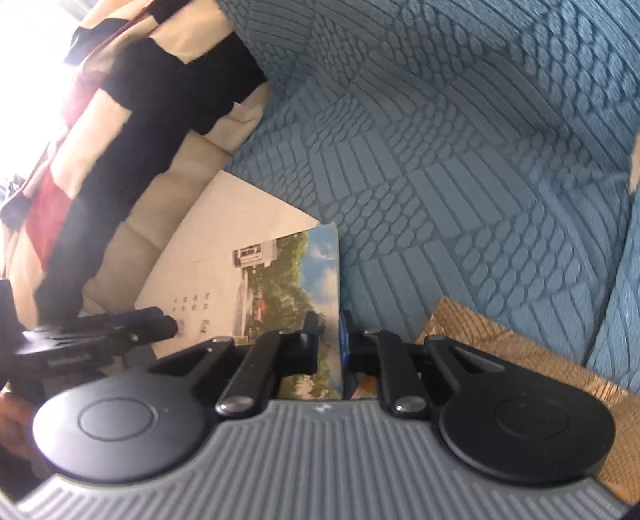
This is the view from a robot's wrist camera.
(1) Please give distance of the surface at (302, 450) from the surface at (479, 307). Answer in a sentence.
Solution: That's roughly 0.124 m.
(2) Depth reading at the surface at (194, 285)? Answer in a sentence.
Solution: The surface at (194, 285) sits about 0.245 m away.
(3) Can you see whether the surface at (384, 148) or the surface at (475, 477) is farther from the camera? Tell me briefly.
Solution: The surface at (384, 148), by depth.
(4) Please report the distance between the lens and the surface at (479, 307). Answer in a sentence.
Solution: It's about 0.136 m away.
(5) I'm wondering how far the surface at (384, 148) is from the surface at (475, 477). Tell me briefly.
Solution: roughly 0.209 m
